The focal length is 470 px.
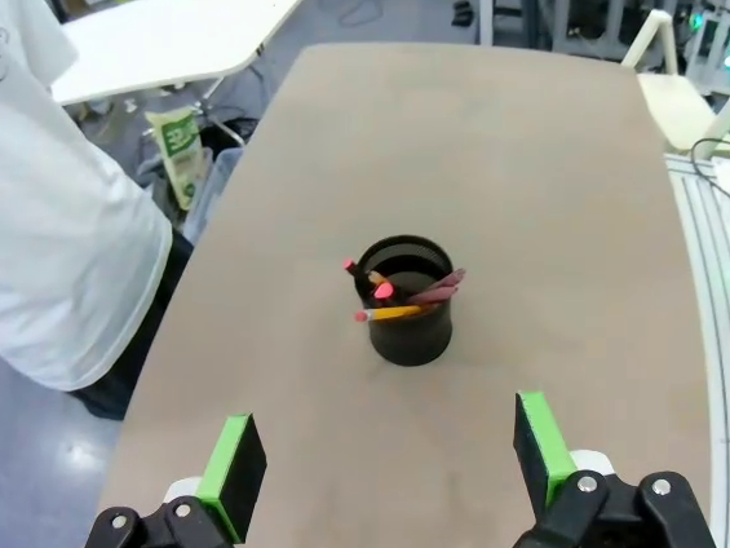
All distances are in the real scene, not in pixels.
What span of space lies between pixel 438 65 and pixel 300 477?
2.125 feet

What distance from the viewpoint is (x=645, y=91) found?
95.2 cm

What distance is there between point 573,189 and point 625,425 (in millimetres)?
297

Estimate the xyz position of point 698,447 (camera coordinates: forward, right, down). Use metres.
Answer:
(0.346, 0.318, 0.165)

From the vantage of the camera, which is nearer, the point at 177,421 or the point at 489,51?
the point at 177,421

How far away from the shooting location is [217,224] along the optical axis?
0.587m

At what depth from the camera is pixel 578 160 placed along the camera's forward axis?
565 millimetres

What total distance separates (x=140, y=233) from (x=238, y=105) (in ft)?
6.333

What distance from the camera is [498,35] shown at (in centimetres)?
240.9

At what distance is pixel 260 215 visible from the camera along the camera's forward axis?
58.4 cm

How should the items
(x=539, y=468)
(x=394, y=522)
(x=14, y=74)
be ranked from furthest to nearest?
(x=14, y=74) > (x=394, y=522) > (x=539, y=468)

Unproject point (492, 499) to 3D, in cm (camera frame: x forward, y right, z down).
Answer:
(36.3, 10.9, 19.5)

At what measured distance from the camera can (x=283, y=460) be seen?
409 mm

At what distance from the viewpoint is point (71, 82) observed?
0.988 m

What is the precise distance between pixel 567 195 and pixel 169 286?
0.625 metres

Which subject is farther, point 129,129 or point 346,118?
point 129,129

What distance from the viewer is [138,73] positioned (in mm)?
902

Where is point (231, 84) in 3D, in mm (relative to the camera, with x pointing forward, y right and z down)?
(2497, -775, -1095)

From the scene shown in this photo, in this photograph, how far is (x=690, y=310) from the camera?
42.5cm

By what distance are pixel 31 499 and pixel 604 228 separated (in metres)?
1.979

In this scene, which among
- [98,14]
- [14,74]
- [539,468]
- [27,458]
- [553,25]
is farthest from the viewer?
[553,25]

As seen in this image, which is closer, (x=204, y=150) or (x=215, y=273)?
(x=215, y=273)

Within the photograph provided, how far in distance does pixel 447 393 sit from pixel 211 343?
257 millimetres
